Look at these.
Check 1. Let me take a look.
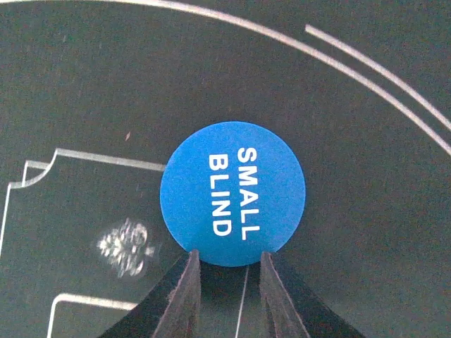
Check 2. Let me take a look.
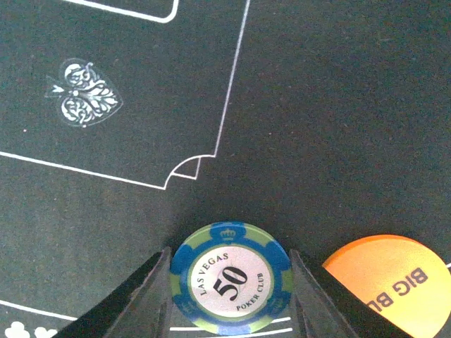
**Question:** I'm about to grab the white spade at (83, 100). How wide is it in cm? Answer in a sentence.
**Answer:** The white spade at (83, 100) has a width of 1.7 cm.

